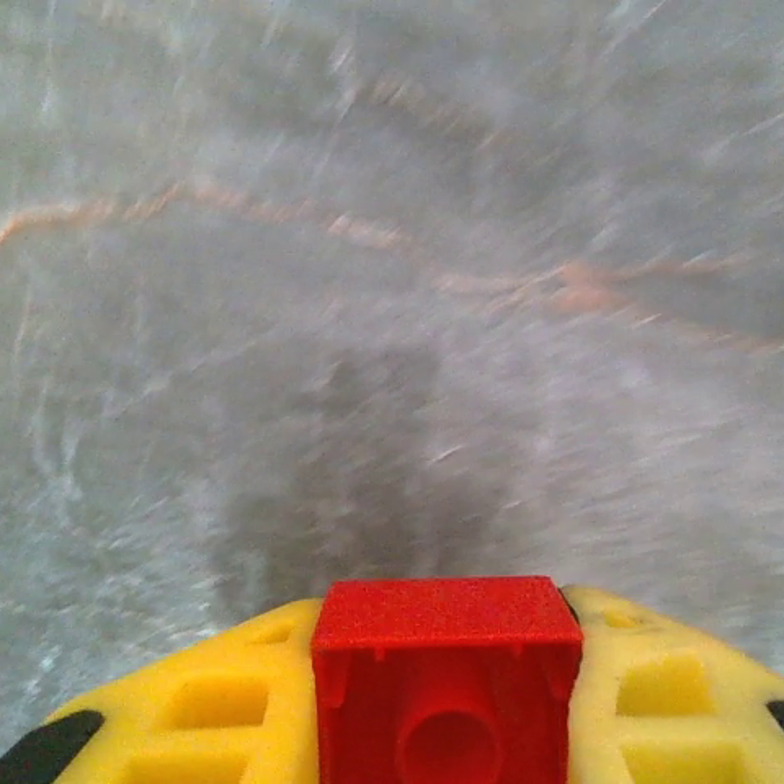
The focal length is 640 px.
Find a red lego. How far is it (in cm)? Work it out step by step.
Position in the image: (446, 677)
Edge pixels: (316, 680), (574, 680)
Size in the image = 574 - 316 = 258 px
Physical size ~ 2.8 cm
Distance from the camera = focal length * physical size / size in the image = 640 * 2.8 / 258 = 6.9 cm
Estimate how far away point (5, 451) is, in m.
0.11
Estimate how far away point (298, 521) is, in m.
0.12
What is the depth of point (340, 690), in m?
0.07
